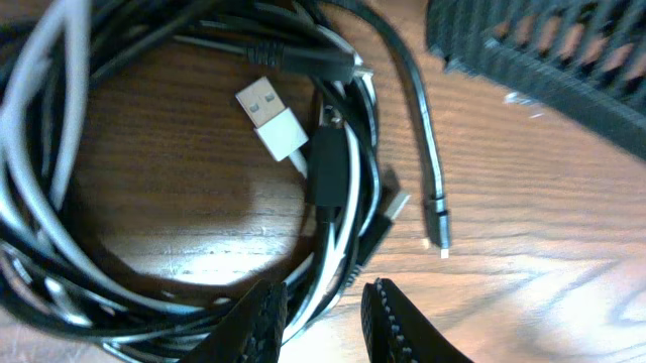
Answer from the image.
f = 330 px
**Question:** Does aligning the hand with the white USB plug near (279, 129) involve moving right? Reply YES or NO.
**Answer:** NO

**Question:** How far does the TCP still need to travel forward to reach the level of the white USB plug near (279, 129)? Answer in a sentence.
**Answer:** Along the tool axis, the white USB plug near (279, 129) sits beyond the tool tip by 3.9 cm.

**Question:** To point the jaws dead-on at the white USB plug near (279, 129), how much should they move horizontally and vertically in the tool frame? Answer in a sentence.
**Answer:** In the gripper's own frame, pointing the fingers straight at the white USB plug near (279, 129) calls for a shift of 1.5 cm to the left and 3.9 cm up.

